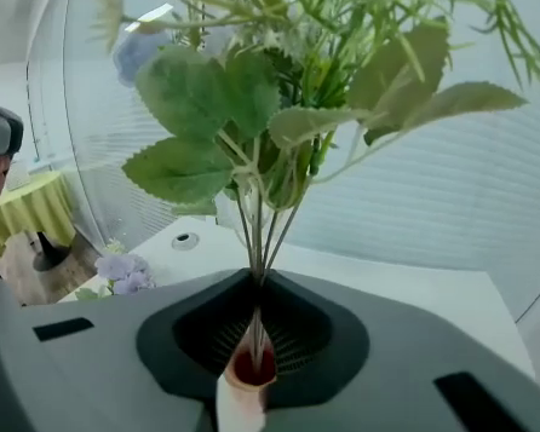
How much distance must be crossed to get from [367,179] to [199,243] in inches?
14.78

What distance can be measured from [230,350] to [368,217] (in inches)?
13.01

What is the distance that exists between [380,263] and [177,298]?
1.283 feet

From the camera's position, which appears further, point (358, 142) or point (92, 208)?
point (92, 208)

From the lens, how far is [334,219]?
1.190 ft

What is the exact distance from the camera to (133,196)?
0.617 m

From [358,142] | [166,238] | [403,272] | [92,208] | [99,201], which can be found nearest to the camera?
[358,142]

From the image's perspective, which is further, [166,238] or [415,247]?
[166,238]

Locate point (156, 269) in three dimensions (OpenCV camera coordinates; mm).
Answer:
(-228, 116, 338)

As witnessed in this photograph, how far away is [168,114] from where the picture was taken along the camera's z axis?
0.072 metres

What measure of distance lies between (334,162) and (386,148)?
0.094 m

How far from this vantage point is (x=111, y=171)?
619 millimetres

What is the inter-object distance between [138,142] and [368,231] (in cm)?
67.9

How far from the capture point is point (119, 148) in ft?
1.731

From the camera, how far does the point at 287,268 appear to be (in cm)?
35.6

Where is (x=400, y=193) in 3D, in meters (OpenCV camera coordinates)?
(0.236, -0.034, 0.292)

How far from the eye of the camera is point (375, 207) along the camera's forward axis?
1.056 feet

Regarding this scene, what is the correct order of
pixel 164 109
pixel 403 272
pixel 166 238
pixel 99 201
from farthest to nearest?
1. pixel 99 201
2. pixel 166 238
3. pixel 403 272
4. pixel 164 109

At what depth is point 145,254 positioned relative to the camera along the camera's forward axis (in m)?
0.366

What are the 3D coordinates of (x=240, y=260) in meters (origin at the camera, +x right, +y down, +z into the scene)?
(-0.059, 0.092, 0.369)

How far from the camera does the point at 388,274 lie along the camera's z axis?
32.5cm

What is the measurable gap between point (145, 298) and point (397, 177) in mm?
364
